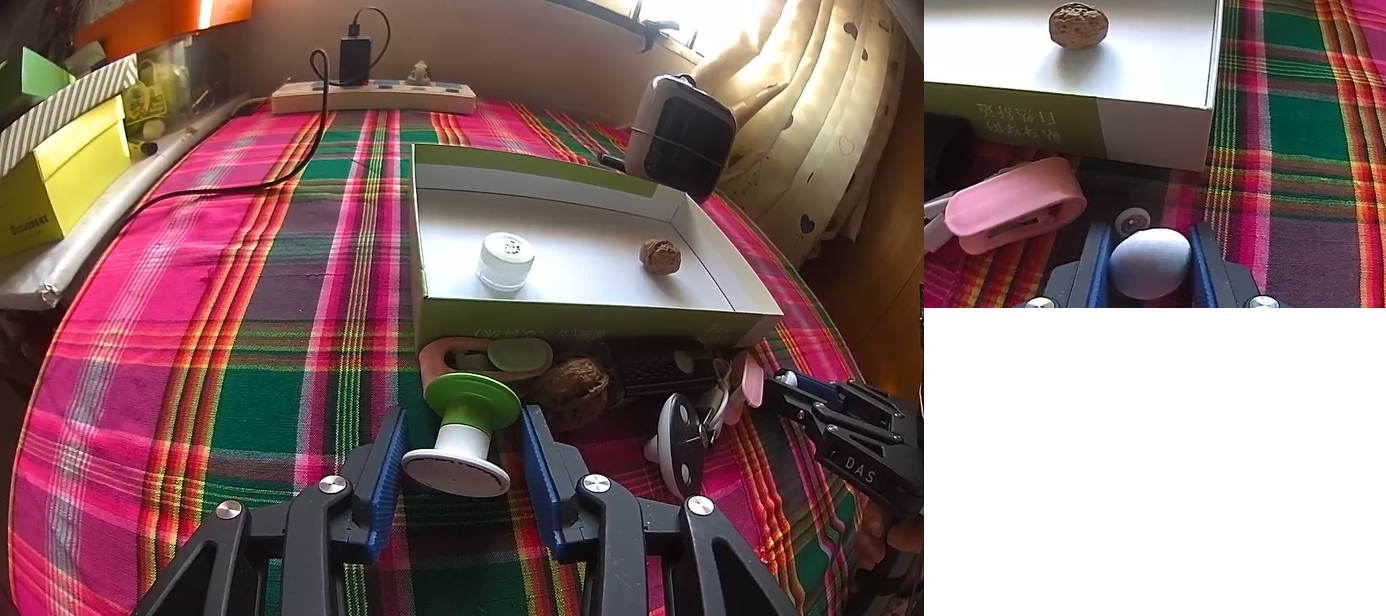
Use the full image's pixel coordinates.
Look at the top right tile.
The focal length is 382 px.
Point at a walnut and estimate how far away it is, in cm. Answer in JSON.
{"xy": [1078, 25], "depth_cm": 17.6}
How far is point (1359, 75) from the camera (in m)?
0.18
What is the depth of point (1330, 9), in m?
0.22
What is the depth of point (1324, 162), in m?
0.14
